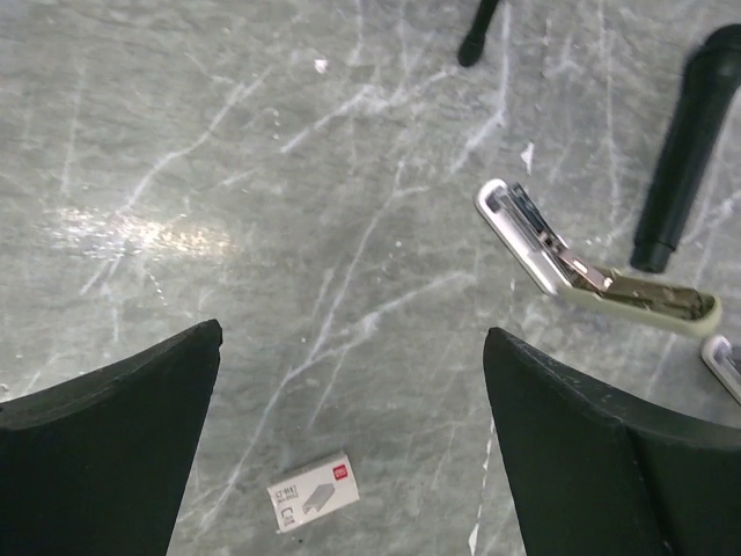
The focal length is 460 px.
What is the distance that the fingertips are from the small white staple box at (x=320, y=489)? (in cm)
Answer: 18.3 cm.
What is the depth gap between the gripper fingertips and the black microphone at (x=711, y=81), along the approach direction only? (in cm)
Answer: 30.6 cm.
How far should you strafe to line up with the black microphone at (x=711, y=81)? (in cm)
Answer: 30.1 cm right.
